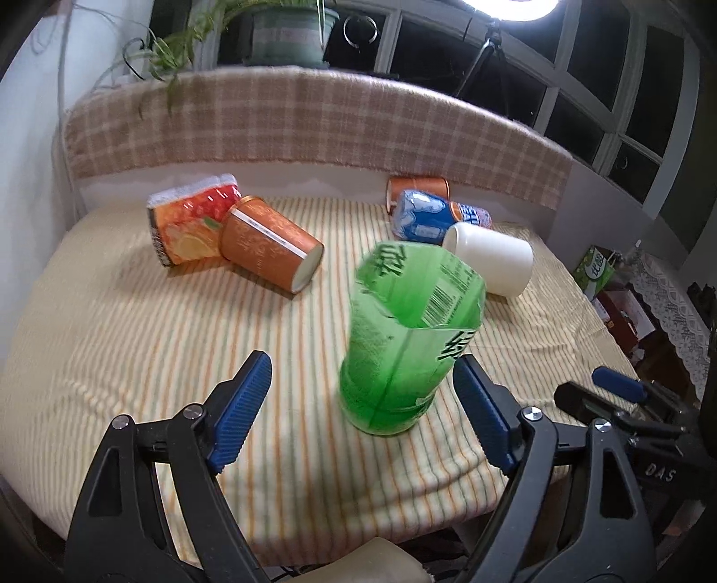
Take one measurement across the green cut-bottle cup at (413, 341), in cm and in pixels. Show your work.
Real span ≈ 5.2 cm
Edge pixels: (350, 331), (464, 349)
Span in pixels = √((464 - 350)² + (349 - 331)²) = 115 px
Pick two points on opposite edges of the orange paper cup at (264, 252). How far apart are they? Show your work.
Real span ≈ 5.6 cm
Edge pixels: (254, 272), (285, 217)
Span in pixels = √((285 - 254)² + (272 - 217)²) = 63 px
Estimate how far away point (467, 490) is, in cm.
14.5
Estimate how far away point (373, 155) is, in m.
0.365
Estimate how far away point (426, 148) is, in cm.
36.7
